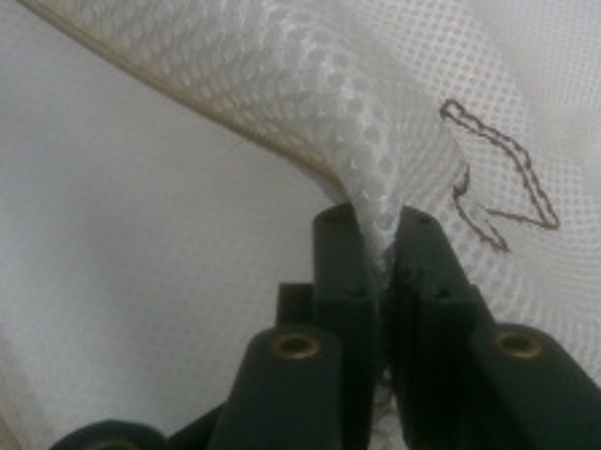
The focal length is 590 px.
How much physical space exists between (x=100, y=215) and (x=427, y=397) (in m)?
0.12

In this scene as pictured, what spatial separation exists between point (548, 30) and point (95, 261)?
0.747ft

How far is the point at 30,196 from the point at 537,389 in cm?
14.4

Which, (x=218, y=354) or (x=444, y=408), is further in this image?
(x=218, y=354)

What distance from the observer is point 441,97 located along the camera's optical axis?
0.22 metres

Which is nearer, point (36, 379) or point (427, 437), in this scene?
point (427, 437)

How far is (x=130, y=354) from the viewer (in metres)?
0.15

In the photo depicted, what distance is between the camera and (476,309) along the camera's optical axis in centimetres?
7.5

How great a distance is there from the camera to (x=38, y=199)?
162mm

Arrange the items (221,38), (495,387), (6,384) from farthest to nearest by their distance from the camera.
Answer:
(6,384), (221,38), (495,387)

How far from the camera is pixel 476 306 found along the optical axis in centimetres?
7.5

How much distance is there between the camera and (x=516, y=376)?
0.06 meters

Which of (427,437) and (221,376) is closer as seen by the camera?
(427,437)

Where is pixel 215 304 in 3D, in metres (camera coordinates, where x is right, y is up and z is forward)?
(-0.023, -0.022, 0.164)

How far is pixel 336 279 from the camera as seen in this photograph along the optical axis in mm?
82

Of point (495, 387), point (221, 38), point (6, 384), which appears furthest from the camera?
point (6, 384)

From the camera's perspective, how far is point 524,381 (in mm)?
62

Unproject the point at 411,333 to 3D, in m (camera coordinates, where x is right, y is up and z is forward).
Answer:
(0.015, -0.015, 0.078)

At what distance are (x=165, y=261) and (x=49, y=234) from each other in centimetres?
3.1

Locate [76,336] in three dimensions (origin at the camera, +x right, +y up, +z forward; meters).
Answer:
(-0.058, -0.029, 0.153)

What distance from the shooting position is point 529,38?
262mm

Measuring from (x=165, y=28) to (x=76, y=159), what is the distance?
0.07m

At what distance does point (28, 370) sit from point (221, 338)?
4.9cm
